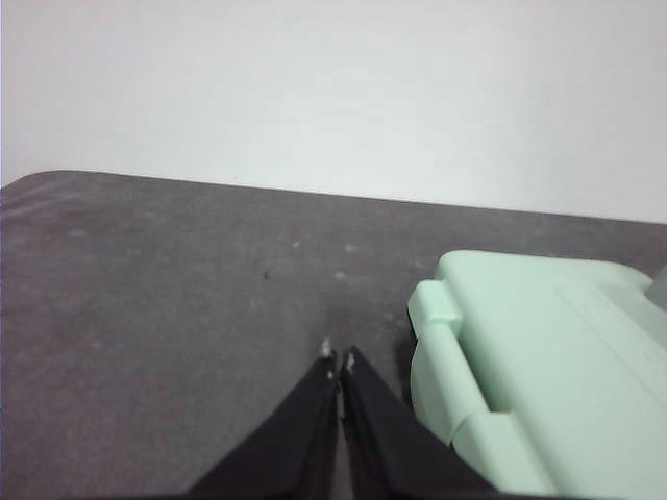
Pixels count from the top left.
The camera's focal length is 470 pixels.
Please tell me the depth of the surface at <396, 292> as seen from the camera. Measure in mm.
Roughly 469mm from the viewpoint.
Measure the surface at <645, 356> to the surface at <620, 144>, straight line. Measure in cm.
Close to 58.1cm.
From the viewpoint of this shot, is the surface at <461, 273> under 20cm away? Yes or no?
No.
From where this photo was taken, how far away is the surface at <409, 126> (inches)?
The surface at <409, 126> sits about 27.1in away.
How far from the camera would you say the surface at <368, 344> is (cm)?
Somewhere near 38.5cm.
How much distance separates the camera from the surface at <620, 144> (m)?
The camera is 0.725m from the surface at <620, 144>.
